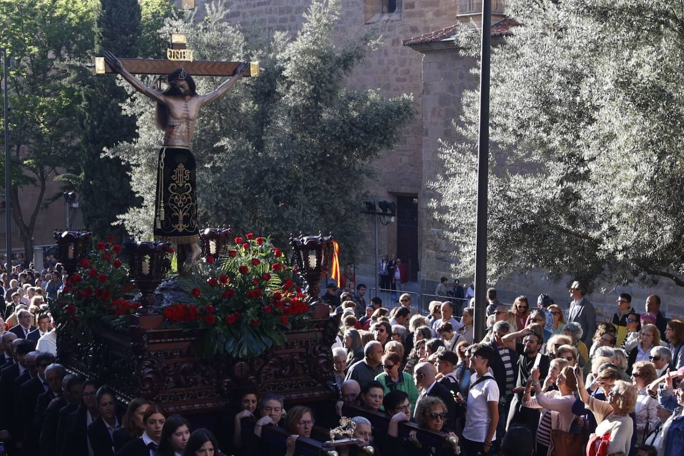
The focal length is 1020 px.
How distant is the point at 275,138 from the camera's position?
77.2 feet

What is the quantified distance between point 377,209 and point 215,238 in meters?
13.7

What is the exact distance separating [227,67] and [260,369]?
4138 millimetres

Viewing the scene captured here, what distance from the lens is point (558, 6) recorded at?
17615 millimetres

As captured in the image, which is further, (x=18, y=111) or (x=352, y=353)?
(x=18, y=111)

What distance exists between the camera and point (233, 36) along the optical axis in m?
25.3

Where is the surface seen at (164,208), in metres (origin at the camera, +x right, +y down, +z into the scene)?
(-1.97, -0.21, 11.28)

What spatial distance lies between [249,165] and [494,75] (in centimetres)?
745

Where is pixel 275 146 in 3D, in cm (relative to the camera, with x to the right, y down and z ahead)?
(-152, -187, 2344)

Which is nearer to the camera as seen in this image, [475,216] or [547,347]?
[547,347]

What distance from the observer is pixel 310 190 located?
941 inches

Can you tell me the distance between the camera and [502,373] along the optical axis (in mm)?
10395

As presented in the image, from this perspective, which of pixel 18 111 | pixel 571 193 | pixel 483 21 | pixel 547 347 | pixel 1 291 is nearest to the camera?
pixel 547 347

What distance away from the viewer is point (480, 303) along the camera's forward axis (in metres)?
11.7

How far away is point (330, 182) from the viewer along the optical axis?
24.5 metres

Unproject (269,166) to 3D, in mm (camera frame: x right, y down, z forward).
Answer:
(-1646, -1404, 23287)

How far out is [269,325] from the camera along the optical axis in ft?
30.8

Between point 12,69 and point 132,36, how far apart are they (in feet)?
32.4

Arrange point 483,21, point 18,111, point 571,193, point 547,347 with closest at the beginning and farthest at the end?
point 547,347 < point 483,21 < point 571,193 < point 18,111

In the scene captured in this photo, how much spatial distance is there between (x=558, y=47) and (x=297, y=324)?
7882 mm

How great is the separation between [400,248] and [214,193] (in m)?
11.2

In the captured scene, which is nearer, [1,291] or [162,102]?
[162,102]

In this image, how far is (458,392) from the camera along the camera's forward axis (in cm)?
955
